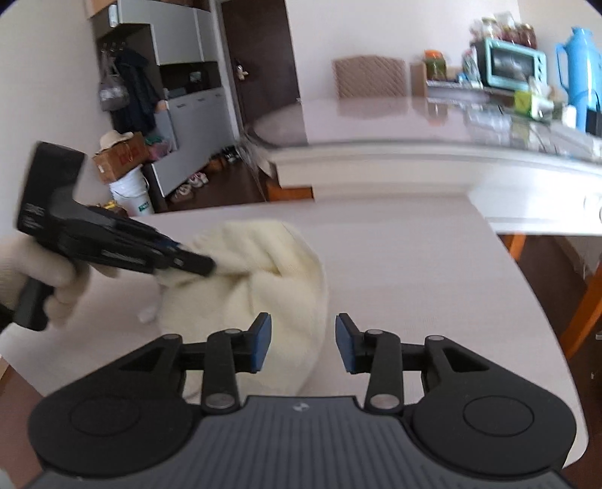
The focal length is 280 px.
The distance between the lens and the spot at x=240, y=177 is 2602mm.
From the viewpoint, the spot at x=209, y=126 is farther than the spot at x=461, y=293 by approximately 2550mm.
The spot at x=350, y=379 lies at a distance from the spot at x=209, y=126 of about 3184mm.
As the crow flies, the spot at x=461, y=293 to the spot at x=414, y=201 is 196mm.
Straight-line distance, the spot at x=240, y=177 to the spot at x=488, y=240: 2565mm.
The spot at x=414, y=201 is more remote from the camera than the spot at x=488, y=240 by 105mm.
